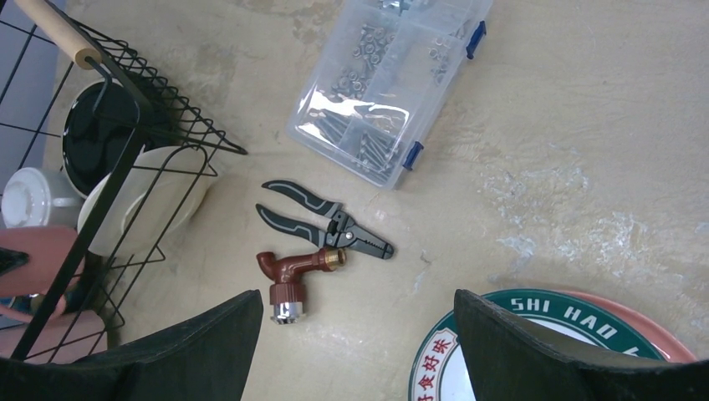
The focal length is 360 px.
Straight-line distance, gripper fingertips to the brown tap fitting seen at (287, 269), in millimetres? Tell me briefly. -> The brown tap fitting seen at (287, 269) sits 263 mm from the gripper's fingertips.
